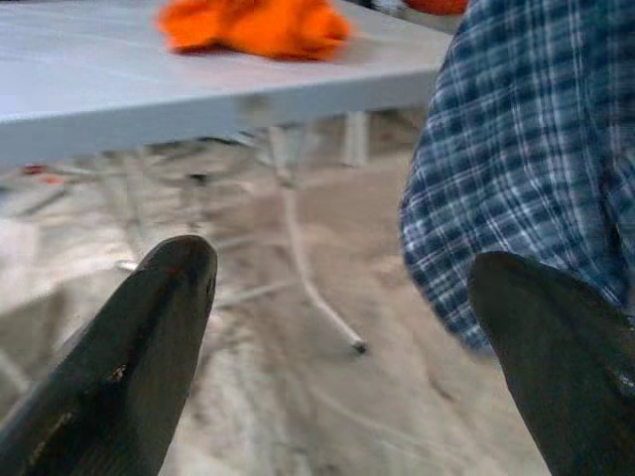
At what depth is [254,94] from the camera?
0.426 meters

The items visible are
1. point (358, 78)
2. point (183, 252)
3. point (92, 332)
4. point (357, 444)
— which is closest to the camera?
point (92, 332)

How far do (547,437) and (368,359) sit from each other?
967mm

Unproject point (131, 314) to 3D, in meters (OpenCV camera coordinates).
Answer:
(-0.031, 0.012, 0.065)

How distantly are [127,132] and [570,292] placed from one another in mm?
413

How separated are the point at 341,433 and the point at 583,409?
89.4 centimetres

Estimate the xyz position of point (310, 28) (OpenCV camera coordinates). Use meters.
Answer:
(-0.015, -0.256, 0.493)

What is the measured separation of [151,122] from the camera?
39.8cm

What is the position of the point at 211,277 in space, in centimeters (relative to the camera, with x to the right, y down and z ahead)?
(-2.7, 1.0, 9.8)

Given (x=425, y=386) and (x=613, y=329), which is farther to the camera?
(x=425, y=386)

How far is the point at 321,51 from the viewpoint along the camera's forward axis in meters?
0.504

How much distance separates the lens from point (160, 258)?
0.082 metres

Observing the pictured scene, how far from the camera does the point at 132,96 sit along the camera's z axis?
1.336 ft

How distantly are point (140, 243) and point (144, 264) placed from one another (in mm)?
899

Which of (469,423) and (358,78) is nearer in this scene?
(358,78)

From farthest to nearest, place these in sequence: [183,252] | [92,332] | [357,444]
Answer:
[357,444] > [183,252] > [92,332]

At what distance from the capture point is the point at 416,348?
1.031 meters

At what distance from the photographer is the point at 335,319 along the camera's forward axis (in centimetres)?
102.4

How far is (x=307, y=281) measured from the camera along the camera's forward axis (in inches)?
40.38

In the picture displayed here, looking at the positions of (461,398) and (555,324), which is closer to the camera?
(555,324)

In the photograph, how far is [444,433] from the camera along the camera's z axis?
0.870 meters

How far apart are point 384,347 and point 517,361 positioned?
99.0 centimetres
